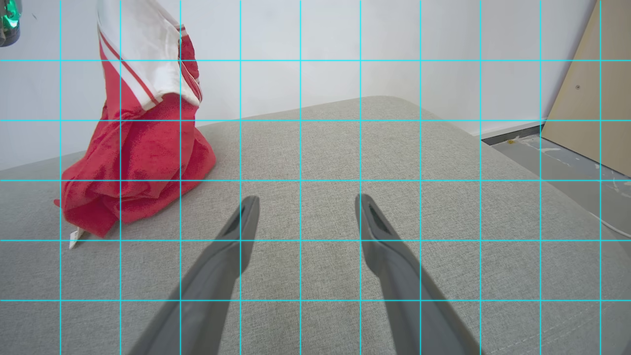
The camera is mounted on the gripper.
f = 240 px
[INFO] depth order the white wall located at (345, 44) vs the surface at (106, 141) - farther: white wall located at (345, 44)
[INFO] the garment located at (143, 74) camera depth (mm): 204
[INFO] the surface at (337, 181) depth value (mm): 277
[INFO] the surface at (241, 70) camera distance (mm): 567
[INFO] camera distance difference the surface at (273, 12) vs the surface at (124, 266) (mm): 307
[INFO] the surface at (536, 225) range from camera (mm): 218
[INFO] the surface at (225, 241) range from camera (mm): 83
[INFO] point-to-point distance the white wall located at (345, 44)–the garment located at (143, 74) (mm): 521
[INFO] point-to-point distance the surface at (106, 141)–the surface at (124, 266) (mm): 112
